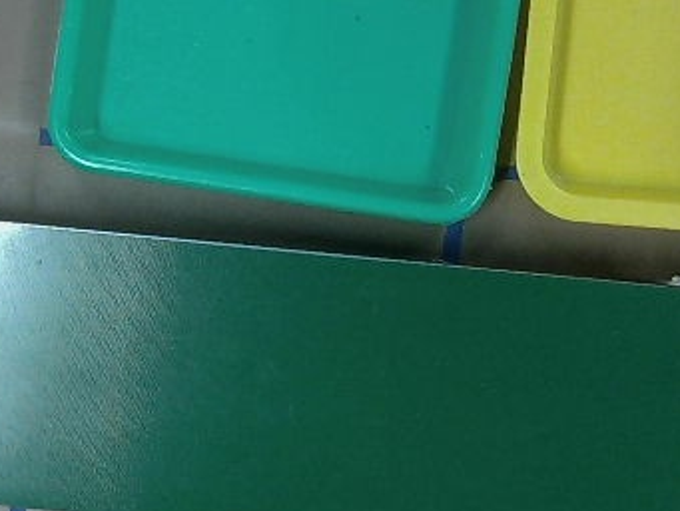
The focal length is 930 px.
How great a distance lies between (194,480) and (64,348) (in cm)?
9.7

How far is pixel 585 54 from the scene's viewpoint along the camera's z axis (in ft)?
1.79

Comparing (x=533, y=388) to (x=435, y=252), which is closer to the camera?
(x=533, y=388)

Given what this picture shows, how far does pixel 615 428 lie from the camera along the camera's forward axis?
1.579ft

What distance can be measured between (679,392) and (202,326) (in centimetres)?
24.7

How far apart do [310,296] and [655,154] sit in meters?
0.22

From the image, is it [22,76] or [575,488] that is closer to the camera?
[575,488]

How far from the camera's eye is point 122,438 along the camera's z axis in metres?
0.48

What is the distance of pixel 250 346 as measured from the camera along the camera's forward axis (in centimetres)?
47.8

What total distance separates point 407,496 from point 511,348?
0.09m

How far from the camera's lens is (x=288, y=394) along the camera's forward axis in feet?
1.57

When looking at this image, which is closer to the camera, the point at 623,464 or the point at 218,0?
the point at 623,464

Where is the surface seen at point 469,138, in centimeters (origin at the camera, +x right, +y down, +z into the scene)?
(7.4, -6.6, 53.6)

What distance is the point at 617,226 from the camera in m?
0.55

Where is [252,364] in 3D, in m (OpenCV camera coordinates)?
(-0.046, 0.057, 0.479)

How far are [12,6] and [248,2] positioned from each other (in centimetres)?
14.0

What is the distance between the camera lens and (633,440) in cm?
48.2

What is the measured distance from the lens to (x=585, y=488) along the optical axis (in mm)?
481

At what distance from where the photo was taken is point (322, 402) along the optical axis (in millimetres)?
479

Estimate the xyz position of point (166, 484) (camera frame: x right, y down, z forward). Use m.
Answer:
(-0.091, 0.120, 0.478)

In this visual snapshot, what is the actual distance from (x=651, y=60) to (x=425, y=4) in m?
0.13
